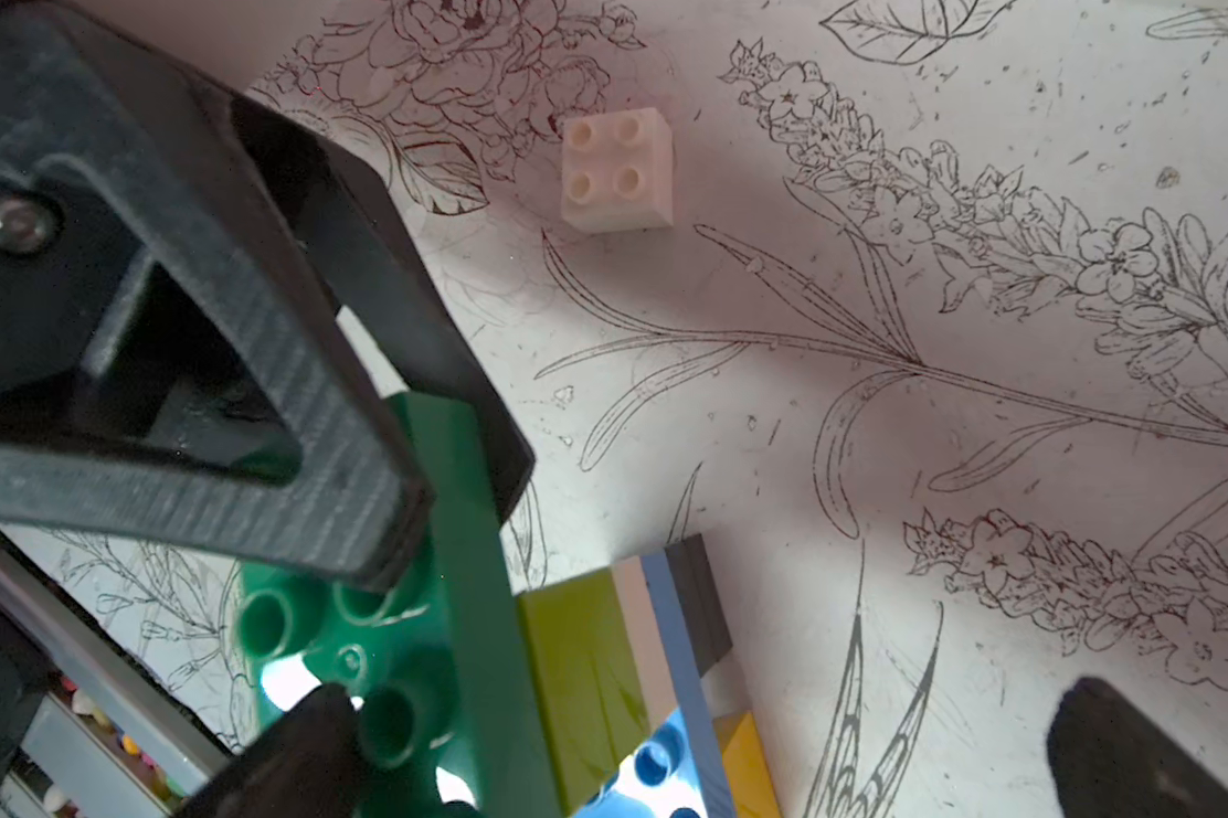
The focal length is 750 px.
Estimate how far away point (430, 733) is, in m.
0.094
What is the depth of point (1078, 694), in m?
0.091
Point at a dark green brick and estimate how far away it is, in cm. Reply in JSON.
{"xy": [454, 665], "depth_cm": 9.7}
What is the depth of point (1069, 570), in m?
0.203
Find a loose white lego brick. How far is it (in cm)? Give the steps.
Location: (618, 168)
Opposite edges: (559, 171), (674, 171)
Span in pixels = 674 - 559 = 115 px
Physical span ≈ 3.7 cm
Distance = focal length · physical span / span in pixels = 750 · 3.7 / 115 = 24.1 cm
